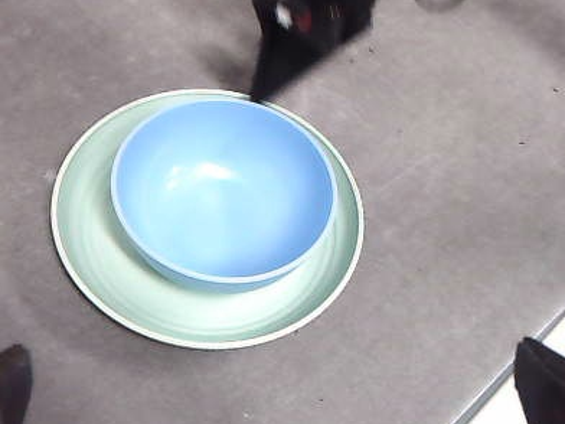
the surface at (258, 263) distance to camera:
42.1cm
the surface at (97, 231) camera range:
42.4cm
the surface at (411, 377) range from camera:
40.5cm
